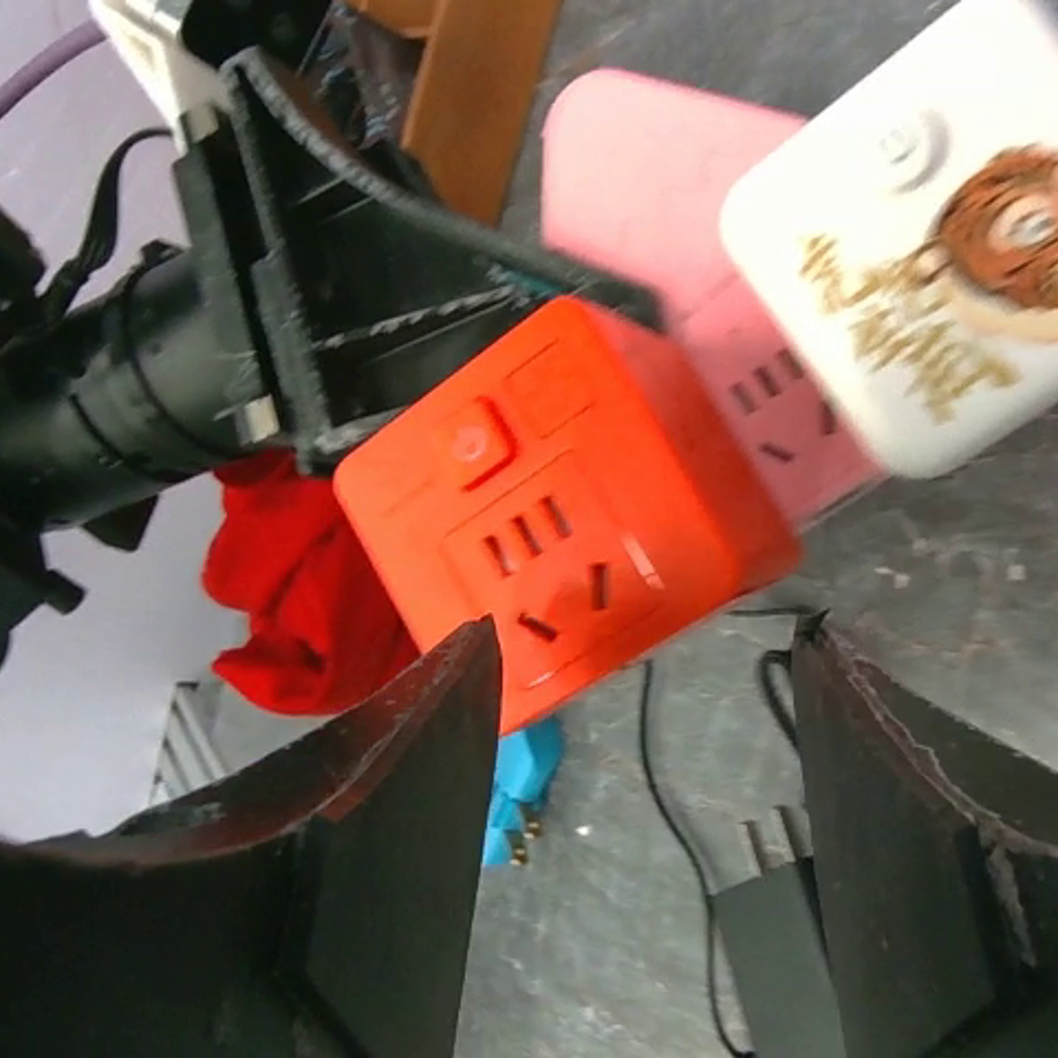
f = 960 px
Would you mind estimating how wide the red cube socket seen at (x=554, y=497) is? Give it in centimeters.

My estimate is 6.7cm.

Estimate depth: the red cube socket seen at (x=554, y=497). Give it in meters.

0.161m.

